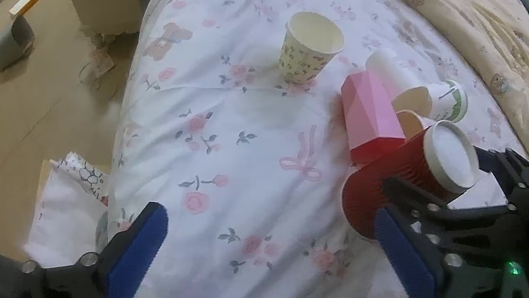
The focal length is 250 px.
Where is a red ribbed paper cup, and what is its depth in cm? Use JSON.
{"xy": [375, 187], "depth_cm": 20.5}
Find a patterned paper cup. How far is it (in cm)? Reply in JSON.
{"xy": [309, 47], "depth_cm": 25.1}
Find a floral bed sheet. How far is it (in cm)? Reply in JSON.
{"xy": [228, 159], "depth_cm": 24.3}
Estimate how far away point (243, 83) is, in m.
0.294
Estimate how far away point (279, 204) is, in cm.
23.4
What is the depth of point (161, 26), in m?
0.296
